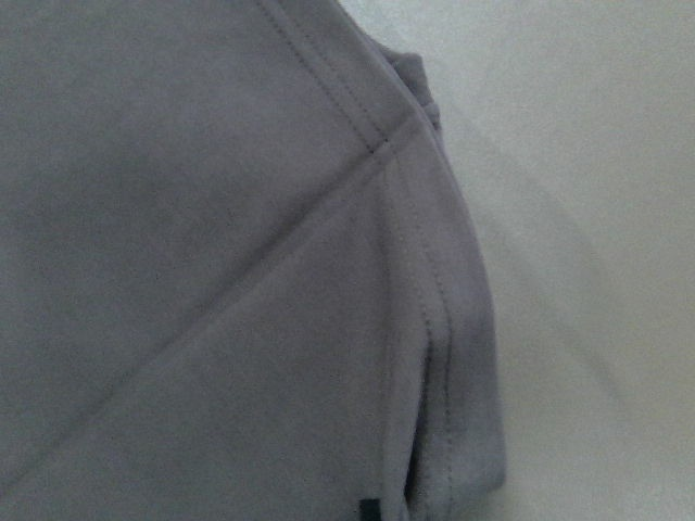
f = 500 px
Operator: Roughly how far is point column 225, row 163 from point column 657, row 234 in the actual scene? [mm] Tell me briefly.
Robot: Looks like 149mm.
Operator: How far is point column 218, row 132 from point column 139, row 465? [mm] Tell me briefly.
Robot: They're about 117mm apart.
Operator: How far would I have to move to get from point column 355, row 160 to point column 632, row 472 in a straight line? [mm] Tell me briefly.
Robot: It comes to 139mm.
